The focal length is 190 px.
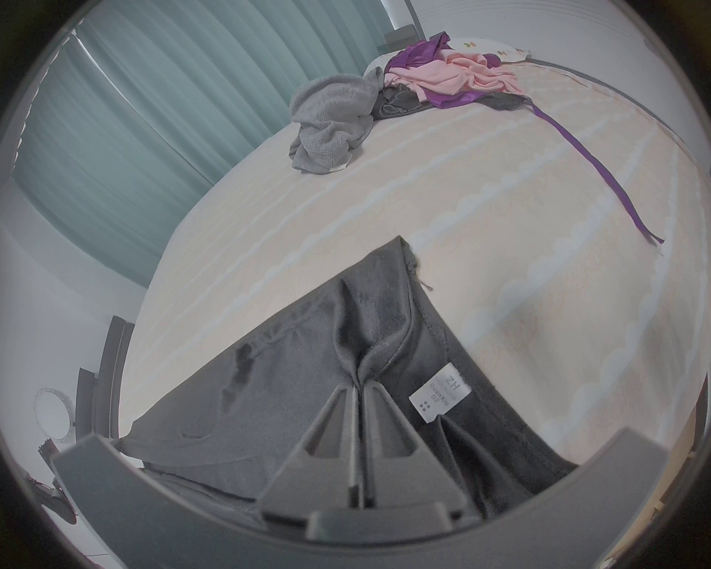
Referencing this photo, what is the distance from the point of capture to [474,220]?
0.13 meters

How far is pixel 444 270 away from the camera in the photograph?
0.411 ft

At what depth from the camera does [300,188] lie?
0.901 ft

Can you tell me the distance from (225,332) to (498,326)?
261 mm

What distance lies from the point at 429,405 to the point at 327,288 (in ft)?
0.34

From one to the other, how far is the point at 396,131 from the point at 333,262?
251 millimetres

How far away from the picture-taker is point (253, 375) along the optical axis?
0.476 ft

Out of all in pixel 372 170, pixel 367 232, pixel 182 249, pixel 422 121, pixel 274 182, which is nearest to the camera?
pixel 367 232

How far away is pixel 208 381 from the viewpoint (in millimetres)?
171

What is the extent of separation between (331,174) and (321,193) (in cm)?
4.2

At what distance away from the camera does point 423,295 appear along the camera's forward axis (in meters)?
0.12

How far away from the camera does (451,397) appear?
8.7cm

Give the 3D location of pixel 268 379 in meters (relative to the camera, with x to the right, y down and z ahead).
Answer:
(-0.069, 0.076, 0.136)

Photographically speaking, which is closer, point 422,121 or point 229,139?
point 422,121

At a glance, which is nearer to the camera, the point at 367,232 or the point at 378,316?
the point at 378,316

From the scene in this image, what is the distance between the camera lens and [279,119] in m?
0.99

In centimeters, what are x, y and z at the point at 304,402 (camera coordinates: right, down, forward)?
(-3.4, 7.9, 11.4)

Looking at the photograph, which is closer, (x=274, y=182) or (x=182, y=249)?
(x=274, y=182)

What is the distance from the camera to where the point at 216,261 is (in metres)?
0.30

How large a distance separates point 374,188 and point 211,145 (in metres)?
1.52

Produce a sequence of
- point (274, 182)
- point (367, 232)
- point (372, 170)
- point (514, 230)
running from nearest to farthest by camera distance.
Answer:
point (514, 230), point (367, 232), point (372, 170), point (274, 182)

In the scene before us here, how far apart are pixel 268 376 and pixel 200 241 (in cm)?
49.5

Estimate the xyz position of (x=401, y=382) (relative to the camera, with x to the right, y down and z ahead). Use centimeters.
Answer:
(2.6, 5.5, 9.8)
